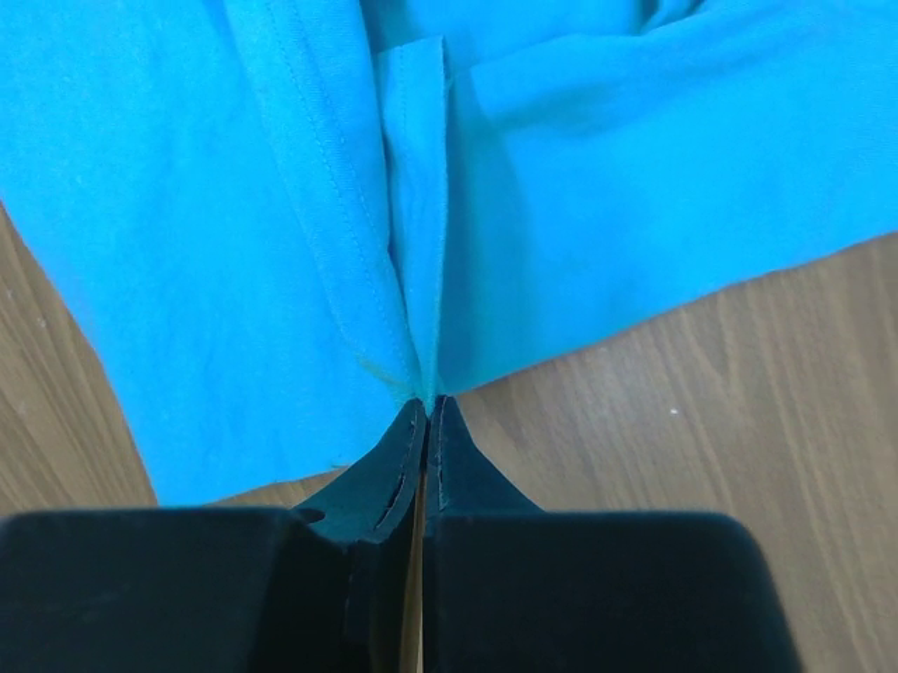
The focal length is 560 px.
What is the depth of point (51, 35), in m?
0.165
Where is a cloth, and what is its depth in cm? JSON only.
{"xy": [306, 216], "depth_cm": 15.6}
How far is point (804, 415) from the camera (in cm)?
18.4
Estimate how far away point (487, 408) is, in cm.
19.5
